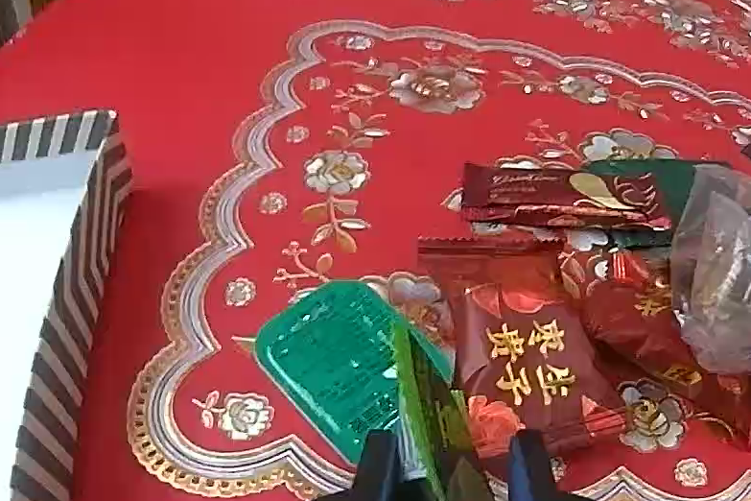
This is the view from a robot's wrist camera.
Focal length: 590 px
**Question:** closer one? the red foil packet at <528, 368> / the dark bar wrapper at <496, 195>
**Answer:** The red foil packet sits closer.

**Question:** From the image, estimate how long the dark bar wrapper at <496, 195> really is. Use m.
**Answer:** Approximately 0.085m.

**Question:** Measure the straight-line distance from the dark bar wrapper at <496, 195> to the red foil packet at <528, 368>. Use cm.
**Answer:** It's about 8.8cm.

